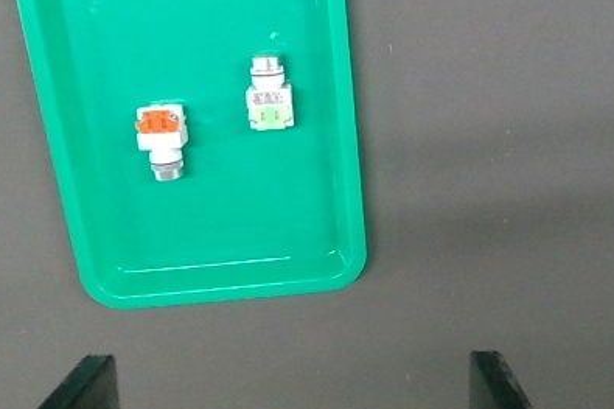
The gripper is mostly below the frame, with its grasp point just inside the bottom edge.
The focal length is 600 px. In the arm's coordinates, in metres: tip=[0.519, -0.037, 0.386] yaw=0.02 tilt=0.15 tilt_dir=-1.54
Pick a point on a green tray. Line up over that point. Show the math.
Green tray: pixel (145, 14)
Going straight down, the gripper lands at: (321, 131)
Offset right in the picture ≈ -0.148 m
Offset up in the picture ≈ 0.105 m
Picture right, in the arm's axes = (cos(yaw), sin(yaw)) = (cos(0.02), sin(0.02)) = (1.000, 0.020)
Picture up, in the arm's axes = (-sin(yaw), cos(yaw)) = (-0.020, 1.000)
Move = offset right × picture right + offset up × picture up = -0.148 × (1.000, 0.020) + 0.105 × (-0.020, 1.000) = (-0.150, 0.102) m
Target = tip + move = (0.519, -0.037) + (-0.150, 0.102) = (0.369, 0.065) m
Length of the move = √((-0.150)² + 0.102²) = 0.181 m
Lined up to begin with (within 0.02 m)? 0.181 ≥ 0.02, so no
